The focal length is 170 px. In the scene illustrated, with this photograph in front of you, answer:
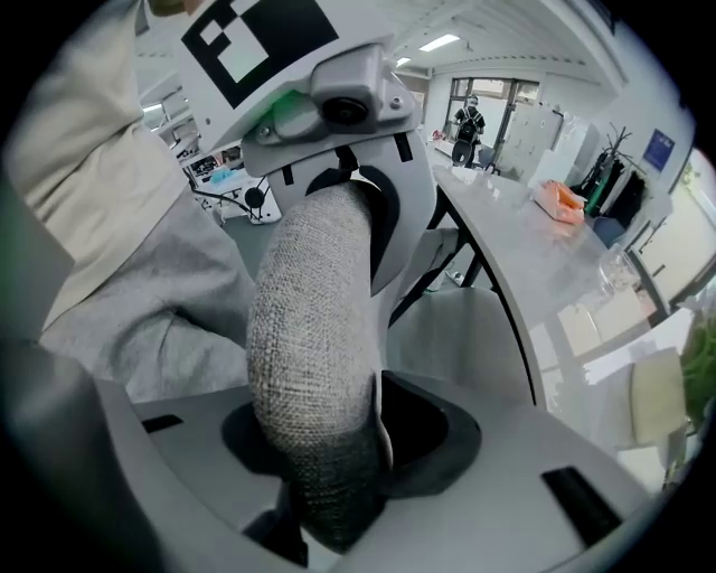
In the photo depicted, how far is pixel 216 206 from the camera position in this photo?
1274 mm

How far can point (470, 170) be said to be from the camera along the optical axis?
0.275 metres

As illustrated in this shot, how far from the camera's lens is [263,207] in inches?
48.10
